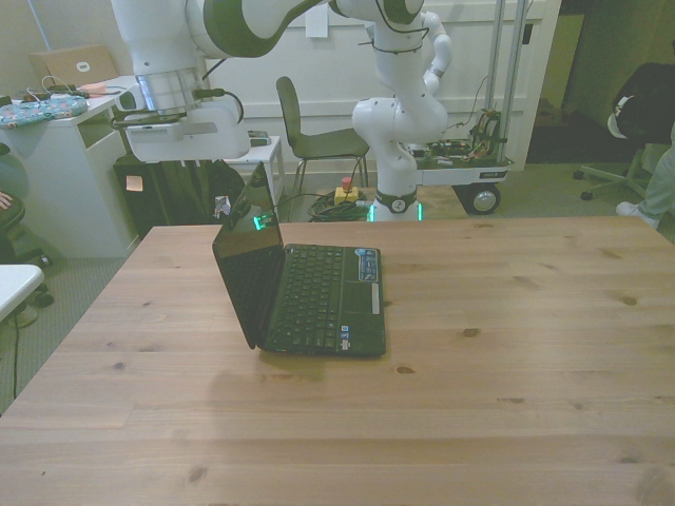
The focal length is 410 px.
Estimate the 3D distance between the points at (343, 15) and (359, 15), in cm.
5.6
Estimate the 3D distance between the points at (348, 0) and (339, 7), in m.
0.039
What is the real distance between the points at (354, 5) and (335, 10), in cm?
6.3
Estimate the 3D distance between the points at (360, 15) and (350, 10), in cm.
2.2
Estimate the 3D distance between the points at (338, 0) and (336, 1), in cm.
0.4
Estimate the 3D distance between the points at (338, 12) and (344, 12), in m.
0.019
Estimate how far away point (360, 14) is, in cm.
83.8
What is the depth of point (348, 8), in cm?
84.4
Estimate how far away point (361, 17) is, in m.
0.850
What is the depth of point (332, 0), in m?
0.851
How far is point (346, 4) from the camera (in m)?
0.838
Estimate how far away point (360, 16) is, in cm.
84.6
